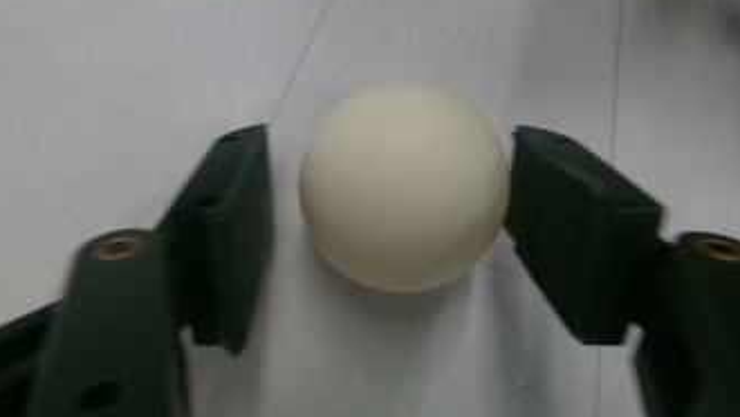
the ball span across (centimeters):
3.5
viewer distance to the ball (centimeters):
7.9
